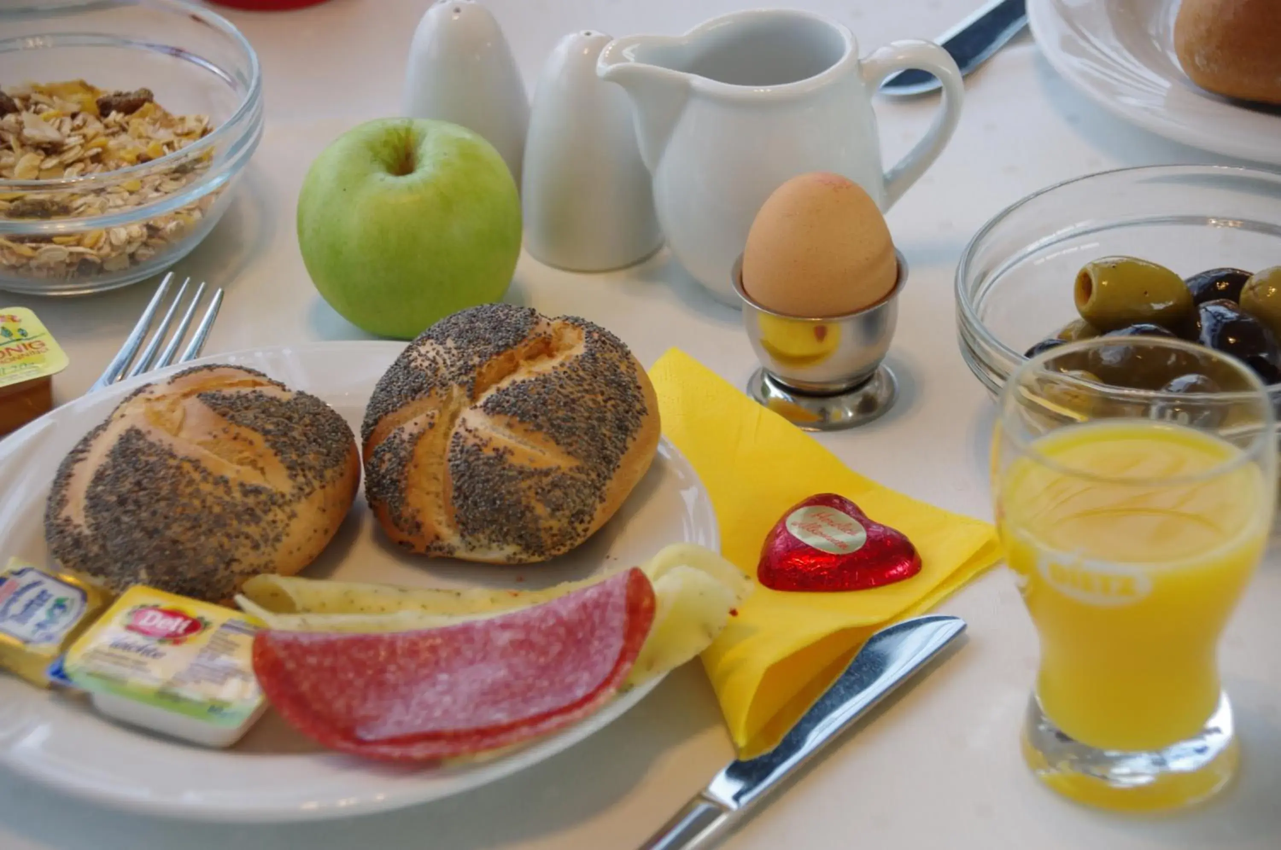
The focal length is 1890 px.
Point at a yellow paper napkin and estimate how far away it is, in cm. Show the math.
Pixel: (750, 506)
Opposite edges: (680, 352), (842, 667)
Size in the image = √((842 − 680)² + (667 − 352)²) = 354 px
Actual size ≈ 10.1 cm
Distance from the camera = focal length × actual size ÷ size in the image = 1890 × 10.1 ÷ 354 = 53.9 cm
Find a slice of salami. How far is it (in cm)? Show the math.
Pixel: (457, 676)
Opposite edges: (273, 703), (642, 641)
Size in the image = √((642 − 273)² + (703 − 641)²) = 374 px
Actual size ≈ 9.3 cm
Distance from the camera = focal length × actual size ÷ size in the image = 1890 × 9.3 ÷ 374 = 47.0 cm
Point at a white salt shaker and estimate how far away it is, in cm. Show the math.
Pixel: (586, 167)
Opposite edges: (570, 33), (596, 269)
Size in the image = √((596 − 570)² + (269 − 33)²) = 237 px
Actual size ≈ 8.6 cm
Distance from the camera = focal length × actual size ÷ size in the image = 1890 × 8.6 ÷ 237 = 68.6 cm
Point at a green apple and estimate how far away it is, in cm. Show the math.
Pixel: (409, 223)
Opposite edges: (299, 246), (519, 200)
Size in the image = √((519 − 299)² + (246 − 200)²) = 225 px
Actual size ≈ 7.6 cm
Distance from the camera = focal length × actual size ÷ size in the image = 1890 × 7.6 ÷ 225 = 63.8 cm
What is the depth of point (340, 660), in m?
0.473
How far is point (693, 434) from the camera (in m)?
0.597
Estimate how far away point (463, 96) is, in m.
0.707
